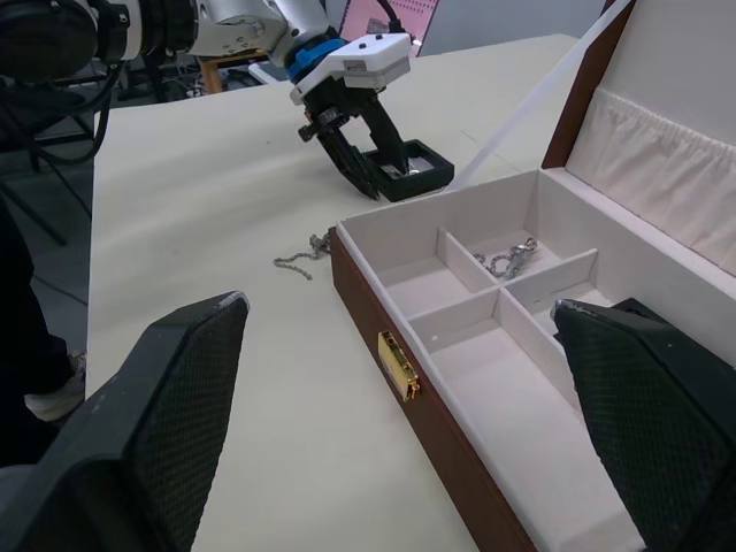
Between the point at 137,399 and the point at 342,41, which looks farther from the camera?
the point at 342,41

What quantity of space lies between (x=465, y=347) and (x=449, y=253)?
0.077m

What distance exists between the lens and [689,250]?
26.7cm

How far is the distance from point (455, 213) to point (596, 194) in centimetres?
10.0

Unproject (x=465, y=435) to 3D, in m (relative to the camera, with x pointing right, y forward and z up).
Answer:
(0.041, 0.185, -0.067)

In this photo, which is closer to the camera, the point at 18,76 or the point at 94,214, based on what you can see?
the point at 18,76

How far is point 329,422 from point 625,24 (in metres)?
0.311

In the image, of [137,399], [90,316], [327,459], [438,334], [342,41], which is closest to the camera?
[137,399]

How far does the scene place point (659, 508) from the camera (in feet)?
0.226

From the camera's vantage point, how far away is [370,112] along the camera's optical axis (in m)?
0.389

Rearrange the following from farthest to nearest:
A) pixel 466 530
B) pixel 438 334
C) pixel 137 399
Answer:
pixel 438 334, pixel 466 530, pixel 137 399

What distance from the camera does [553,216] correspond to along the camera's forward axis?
1.078ft

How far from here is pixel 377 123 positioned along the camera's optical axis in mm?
397

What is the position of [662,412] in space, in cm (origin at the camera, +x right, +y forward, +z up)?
(4.5, 6.8, -2.1)

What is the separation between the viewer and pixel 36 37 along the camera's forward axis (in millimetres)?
264

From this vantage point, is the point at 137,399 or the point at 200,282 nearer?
the point at 137,399

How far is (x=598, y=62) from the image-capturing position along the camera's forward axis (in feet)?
0.983

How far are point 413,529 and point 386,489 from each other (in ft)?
0.072

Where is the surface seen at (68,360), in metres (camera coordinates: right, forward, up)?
(-0.688, 1.036, -0.203)

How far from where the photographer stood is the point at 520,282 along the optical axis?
28.2cm

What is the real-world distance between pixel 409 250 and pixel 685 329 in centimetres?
17.5

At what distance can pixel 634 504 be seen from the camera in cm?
7.5

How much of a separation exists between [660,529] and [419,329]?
0.653 ft
